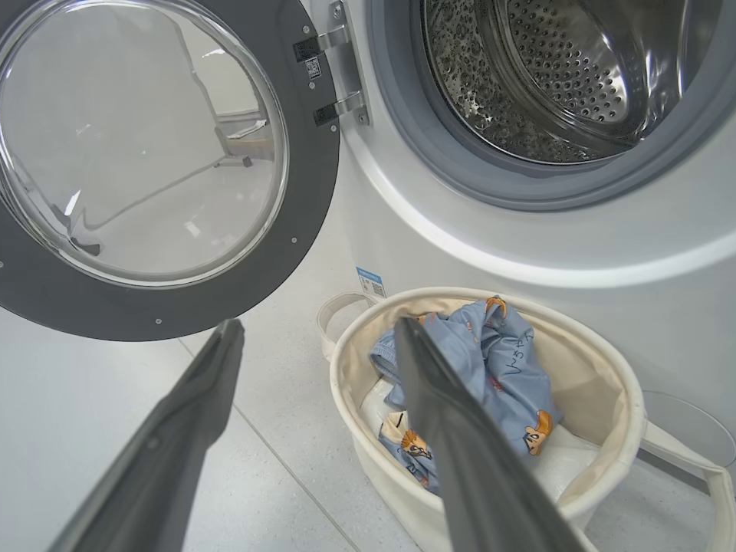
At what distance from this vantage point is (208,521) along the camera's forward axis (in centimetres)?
54.5

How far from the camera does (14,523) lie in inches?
23.11

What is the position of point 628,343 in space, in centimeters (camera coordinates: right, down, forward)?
(26.5, 7.0, 41.9)

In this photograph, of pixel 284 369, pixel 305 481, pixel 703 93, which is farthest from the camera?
pixel 284 369

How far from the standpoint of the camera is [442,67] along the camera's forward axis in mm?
506

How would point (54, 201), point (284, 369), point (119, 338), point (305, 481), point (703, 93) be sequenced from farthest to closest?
point (284, 369)
point (305, 481)
point (119, 338)
point (54, 201)
point (703, 93)

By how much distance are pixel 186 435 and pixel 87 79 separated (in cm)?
42.3

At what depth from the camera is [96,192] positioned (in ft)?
1.23

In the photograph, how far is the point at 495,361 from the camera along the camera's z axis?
0.46 m

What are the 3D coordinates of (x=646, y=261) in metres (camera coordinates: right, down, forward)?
(0.255, -0.014, 0.378)

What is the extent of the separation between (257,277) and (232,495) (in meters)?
0.35

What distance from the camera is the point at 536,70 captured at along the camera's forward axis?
2.148ft

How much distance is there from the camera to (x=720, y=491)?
334mm

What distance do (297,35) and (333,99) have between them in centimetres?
8.6

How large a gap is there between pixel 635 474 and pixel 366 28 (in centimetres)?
62.7

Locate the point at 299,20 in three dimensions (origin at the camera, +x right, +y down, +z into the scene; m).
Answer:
(-0.078, -0.291, 0.419)

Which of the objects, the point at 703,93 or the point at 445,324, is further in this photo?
the point at 445,324

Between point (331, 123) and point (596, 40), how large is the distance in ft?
1.44

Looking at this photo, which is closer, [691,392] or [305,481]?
[691,392]

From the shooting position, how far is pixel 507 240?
484 mm

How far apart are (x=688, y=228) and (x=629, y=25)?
0.41 metres

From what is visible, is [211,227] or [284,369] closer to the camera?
[211,227]

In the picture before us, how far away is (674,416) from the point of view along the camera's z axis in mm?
431
